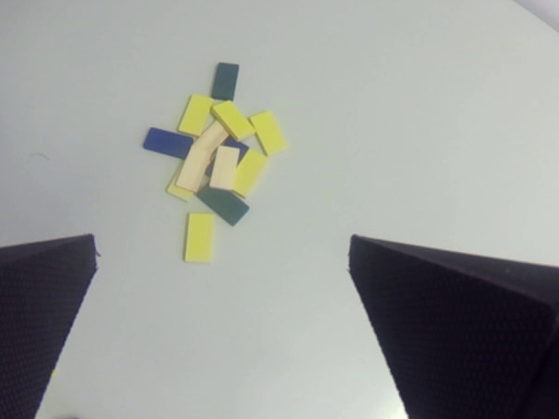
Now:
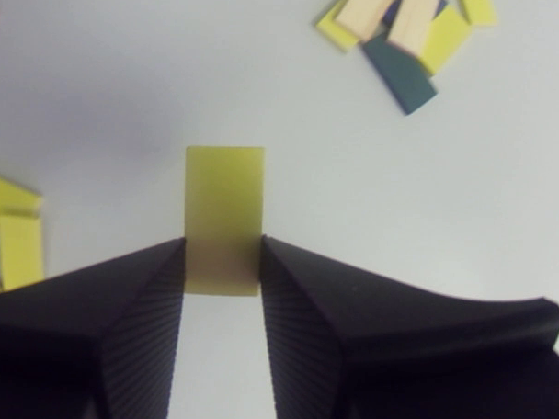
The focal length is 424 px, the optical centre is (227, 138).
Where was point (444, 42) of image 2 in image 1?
[248, 175]
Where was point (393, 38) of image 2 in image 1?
[212, 185]
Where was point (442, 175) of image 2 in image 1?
[265, 254]
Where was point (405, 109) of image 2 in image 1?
[231, 224]
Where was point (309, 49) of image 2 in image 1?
[166, 206]
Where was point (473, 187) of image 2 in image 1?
[291, 255]
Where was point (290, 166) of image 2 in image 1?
[169, 274]
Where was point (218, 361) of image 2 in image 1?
[158, 391]
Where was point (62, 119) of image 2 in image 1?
hidden
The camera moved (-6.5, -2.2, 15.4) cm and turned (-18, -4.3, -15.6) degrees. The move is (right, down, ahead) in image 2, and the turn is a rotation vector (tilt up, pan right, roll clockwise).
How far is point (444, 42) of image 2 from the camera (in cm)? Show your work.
Match in image 1: (248, 175)
Lens distortion: too large to triangulate
Depth ≈ 19.9 cm
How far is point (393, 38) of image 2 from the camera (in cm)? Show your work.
Match in image 1: (212, 185)
Lens distortion: too large to triangulate
Depth ≈ 19.5 cm
